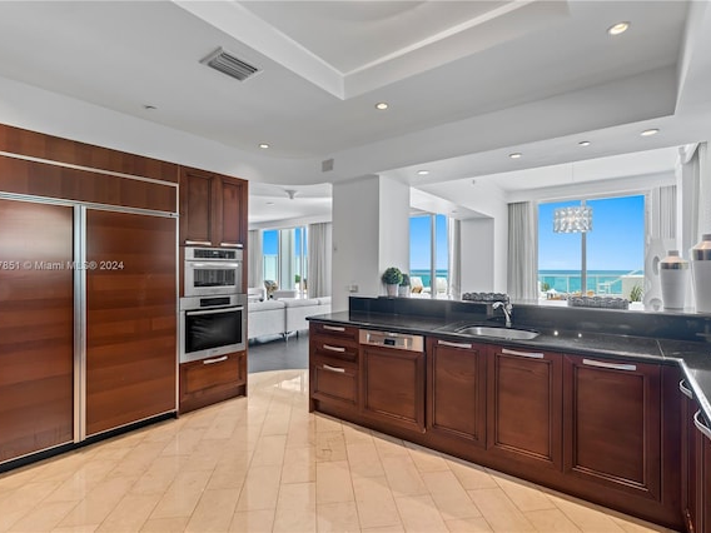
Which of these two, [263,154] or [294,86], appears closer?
[294,86]

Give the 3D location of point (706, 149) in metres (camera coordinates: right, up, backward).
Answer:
(3.12, 1.04, -3.19)

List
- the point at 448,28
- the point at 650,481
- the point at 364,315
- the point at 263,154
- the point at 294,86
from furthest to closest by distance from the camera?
1. the point at 263,154
2. the point at 364,315
3. the point at 294,86
4. the point at 448,28
5. the point at 650,481

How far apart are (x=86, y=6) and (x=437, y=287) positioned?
292 inches

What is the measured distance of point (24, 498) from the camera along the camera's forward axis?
2288 mm

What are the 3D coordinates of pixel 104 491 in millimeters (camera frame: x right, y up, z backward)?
(-1580, -1417, -2356)

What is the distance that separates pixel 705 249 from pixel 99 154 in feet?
14.3

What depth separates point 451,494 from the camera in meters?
2.27

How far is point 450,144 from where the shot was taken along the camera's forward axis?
3367mm

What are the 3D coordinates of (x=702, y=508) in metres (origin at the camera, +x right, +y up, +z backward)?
(1.39, -0.97, -1.44)

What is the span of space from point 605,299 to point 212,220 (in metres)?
3.58

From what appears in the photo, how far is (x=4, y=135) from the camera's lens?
253 cm

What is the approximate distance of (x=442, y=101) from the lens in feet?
9.51

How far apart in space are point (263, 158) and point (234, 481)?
3.48 metres

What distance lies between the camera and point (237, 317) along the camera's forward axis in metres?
3.98

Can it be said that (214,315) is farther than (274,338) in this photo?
No

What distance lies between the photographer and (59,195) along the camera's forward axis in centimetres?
276

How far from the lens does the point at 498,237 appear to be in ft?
23.9

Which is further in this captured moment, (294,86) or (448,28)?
(294,86)

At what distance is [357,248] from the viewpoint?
4227 millimetres

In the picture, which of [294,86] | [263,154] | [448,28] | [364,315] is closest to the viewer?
[448,28]

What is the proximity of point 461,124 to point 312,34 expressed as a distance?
1539 mm

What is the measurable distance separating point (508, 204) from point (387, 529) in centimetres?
708
